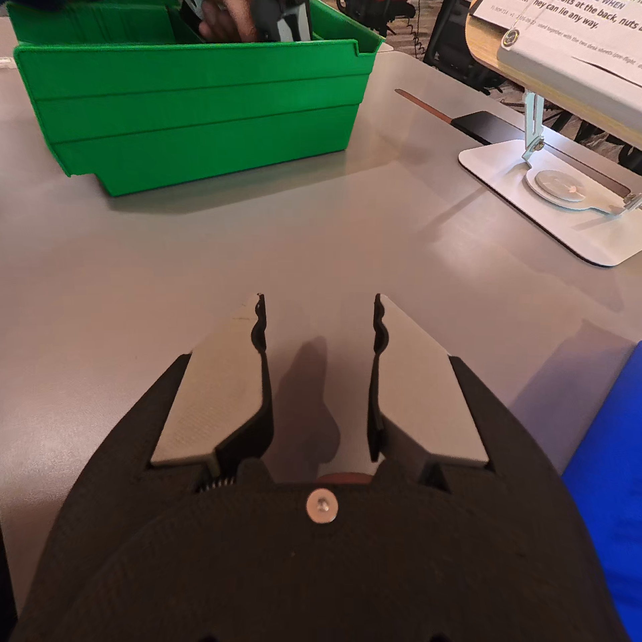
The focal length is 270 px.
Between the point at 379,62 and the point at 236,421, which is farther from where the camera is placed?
the point at 379,62

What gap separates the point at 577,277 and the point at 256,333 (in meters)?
0.329

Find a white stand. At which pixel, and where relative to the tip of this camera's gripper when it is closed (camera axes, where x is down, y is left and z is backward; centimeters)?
(555, 194), offset (-13.8, -28.4, -17.2)

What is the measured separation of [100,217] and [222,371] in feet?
0.788

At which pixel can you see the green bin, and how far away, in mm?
(194,114), 222 mm

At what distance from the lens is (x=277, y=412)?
16.7 cm

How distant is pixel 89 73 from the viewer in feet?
0.565

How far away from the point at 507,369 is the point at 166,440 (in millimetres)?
224

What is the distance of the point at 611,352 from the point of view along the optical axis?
0.732 feet

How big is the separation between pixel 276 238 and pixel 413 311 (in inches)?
5.36

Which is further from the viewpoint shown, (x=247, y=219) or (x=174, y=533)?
(x=247, y=219)

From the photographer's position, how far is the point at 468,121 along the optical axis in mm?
433

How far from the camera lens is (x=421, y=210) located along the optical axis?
294mm

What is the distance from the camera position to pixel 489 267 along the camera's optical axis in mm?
259

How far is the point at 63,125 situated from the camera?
0.612 ft

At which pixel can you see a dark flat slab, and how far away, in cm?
[486,125], 43.5 cm

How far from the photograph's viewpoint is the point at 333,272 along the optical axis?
9.13 inches

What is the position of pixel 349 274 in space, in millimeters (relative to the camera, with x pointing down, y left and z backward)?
(-40, -24, -233)

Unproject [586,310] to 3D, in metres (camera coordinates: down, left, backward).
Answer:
(-0.010, -0.242, -0.245)

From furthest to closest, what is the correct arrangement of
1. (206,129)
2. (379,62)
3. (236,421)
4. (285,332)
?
(379,62), (206,129), (285,332), (236,421)

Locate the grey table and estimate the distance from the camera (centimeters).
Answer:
(208, 264), 22.0 centimeters
